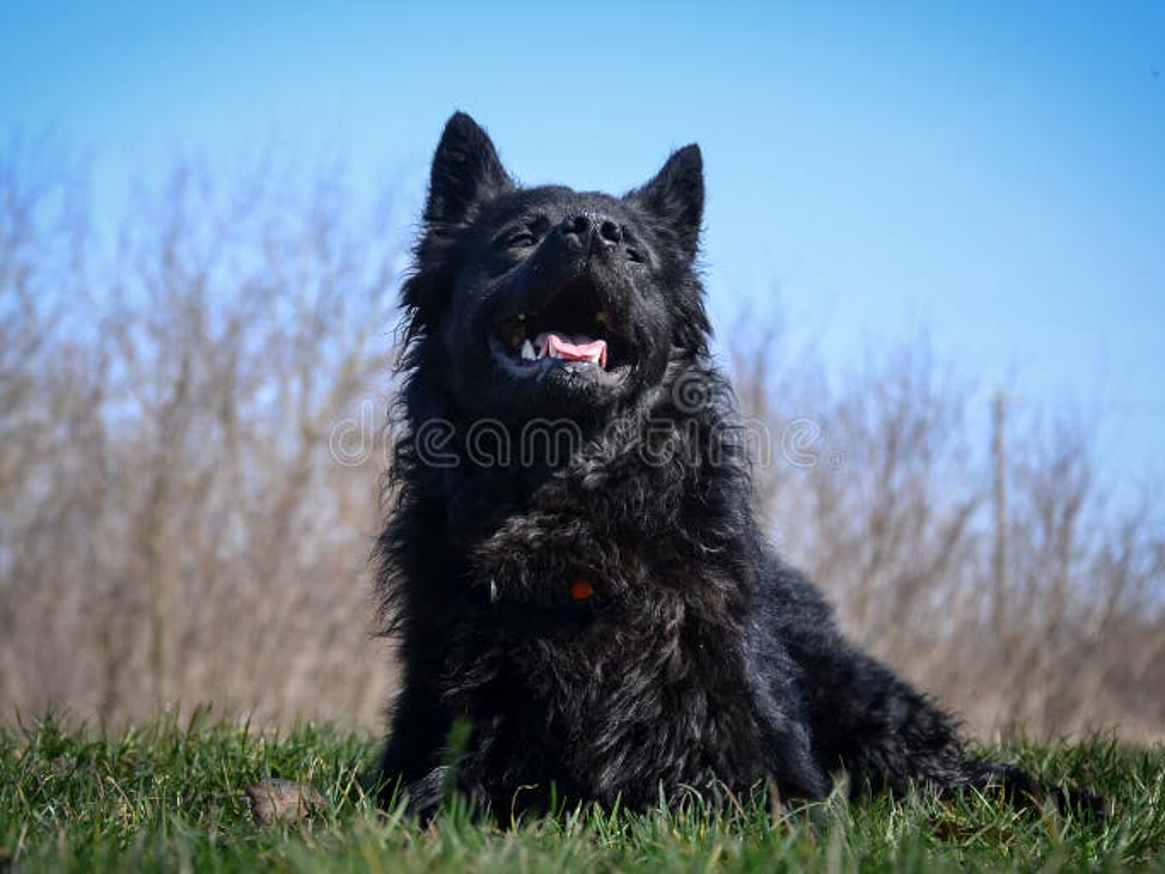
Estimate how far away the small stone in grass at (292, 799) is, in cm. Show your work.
Edges: (249, 805), (328, 800)
True size ≈ 24.6 cm
Size in pixels = √((328 - 249)² + (805 - 800)²) = 79 px
Focal length ≈ 1050 px
Distance from the camera = focal length × true size / size in pixels = 1050 × 24.6 / 79 = 327.0 cm
